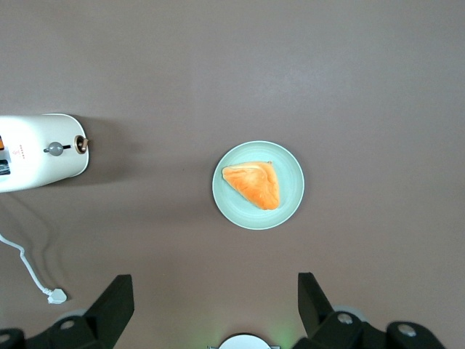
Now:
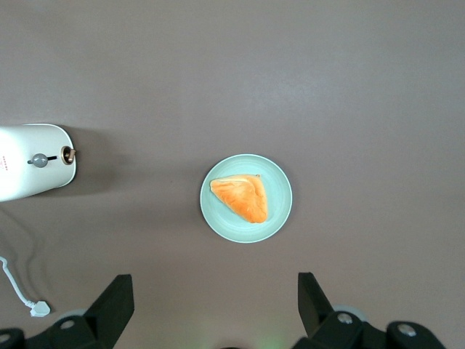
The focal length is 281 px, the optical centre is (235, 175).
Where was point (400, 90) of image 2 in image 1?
[413, 74]
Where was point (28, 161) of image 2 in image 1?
[44, 150]
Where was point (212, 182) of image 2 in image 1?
[224, 170]
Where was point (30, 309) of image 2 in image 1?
[47, 296]
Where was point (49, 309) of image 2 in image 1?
[66, 296]
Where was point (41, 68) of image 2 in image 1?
[51, 58]
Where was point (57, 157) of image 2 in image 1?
[70, 146]
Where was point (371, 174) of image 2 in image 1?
[383, 160]
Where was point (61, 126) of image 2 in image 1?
[73, 116]
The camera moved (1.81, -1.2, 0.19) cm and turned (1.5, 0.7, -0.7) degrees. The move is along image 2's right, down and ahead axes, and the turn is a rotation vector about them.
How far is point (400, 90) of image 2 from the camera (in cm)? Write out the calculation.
Match in image 1: (413, 74)
Lens distortion: small
With the camera's turn undone = (413, 74) rotated by (-1.5, -0.7, 0.7) degrees = (408, 85)
Disparity in x = 408 - 400 = 8 px, too small to triangulate
Depth by eye: about 58.7 cm
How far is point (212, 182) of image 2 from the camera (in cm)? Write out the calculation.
Match in image 1: (224, 170)
Lens distortion: small
With the camera's turn undone = (224, 170) rotated by (-1.5, -0.7, 0.7) degrees = (221, 177)
Disparity in x = 221 - 212 = 9 px, too small to triangulate
Depth by eye: about 60.1 cm
